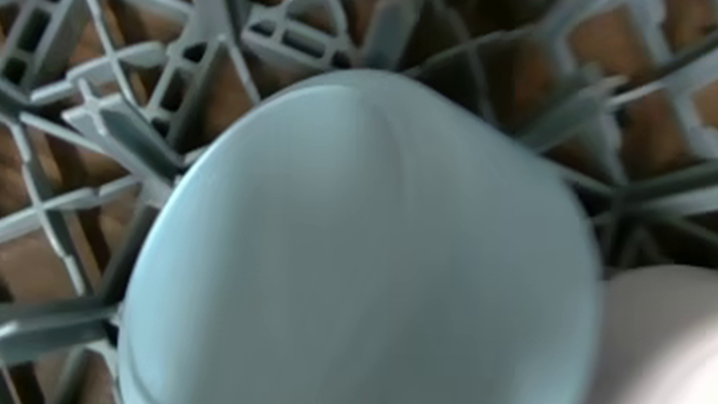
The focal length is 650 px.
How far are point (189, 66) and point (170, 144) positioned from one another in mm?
28

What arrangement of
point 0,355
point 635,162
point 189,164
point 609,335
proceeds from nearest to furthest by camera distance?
point 0,355
point 609,335
point 189,164
point 635,162

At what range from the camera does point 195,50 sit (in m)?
0.23

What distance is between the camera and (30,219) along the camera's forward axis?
20.6 cm

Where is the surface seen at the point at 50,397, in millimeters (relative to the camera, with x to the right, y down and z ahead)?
(-97, 62, 206)

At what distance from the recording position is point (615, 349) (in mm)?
165

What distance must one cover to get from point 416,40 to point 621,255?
0.355 ft

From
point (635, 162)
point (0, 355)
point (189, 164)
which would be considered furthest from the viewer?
point (635, 162)

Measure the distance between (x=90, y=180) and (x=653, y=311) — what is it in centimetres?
18.4

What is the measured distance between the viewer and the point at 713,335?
5.97 inches

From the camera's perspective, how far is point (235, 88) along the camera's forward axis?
0.23 meters

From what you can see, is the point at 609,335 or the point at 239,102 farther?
the point at 239,102

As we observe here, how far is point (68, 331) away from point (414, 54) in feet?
0.48

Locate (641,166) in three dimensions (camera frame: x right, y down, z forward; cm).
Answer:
(10.8, -1.4, 24.2)

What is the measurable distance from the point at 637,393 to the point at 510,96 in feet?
0.40

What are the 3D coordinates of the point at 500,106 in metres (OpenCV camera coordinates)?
(0.052, -0.035, 0.237)

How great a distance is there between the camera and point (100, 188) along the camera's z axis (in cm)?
21.5

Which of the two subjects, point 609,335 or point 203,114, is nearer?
point 609,335

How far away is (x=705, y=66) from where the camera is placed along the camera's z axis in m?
0.22

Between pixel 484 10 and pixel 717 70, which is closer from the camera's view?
pixel 717 70

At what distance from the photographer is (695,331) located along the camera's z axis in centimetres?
15.4

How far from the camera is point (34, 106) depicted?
220 mm
